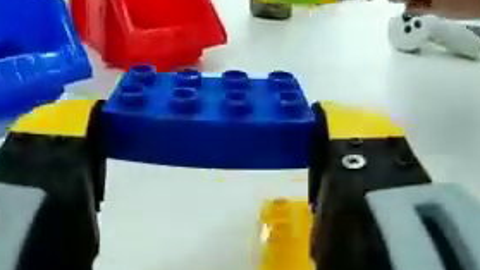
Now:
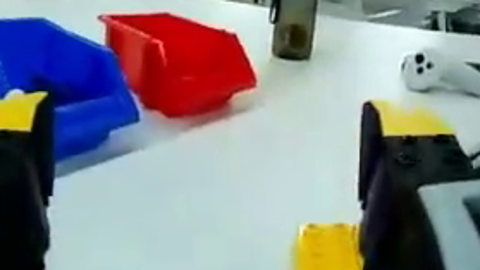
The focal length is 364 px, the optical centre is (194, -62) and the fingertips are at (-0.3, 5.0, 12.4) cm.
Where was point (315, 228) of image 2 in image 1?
[283, 205]
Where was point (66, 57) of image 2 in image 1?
[22, 11]
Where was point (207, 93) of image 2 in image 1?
[173, 49]
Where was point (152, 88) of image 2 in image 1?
[113, 44]
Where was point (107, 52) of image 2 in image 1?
[62, 3]
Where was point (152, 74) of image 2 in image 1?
[113, 28]
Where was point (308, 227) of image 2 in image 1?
[276, 205]
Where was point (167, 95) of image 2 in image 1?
[130, 51]
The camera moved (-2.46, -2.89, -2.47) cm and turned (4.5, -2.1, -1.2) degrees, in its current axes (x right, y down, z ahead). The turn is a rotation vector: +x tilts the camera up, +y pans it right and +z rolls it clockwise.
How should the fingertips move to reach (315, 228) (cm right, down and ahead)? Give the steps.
In image 1: (283, 205)
Lens distortion: too large to triangulate
Depth ≈ 14.5 cm
Right of the camera ≈ 6.7 cm
Down from the camera ≈ 16.0 cm
Offset = (right, down, depth) − fingertips = (6.7, 16.0, 14.5) − (-0.3, 5.0, 12.4) = (7.0, 11.0, 2.1) cm
Between the fingers? no
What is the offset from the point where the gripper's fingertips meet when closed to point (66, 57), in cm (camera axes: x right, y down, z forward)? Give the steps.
In image 1: (22, 11)
Lens distortion: too large to triangulate
Depth ≈ 34.0 cm
Right of the camera ≈ -13.0 cm
Down from the camera ≈ 12.1 cm
Offset = (right, down, depth) − fingertips = (-13.0, 12.1, 34.0) − (-0.3, 5.0, 12.4) = (-12.7, 7.1, 21.6) cm
Between the fingers? no
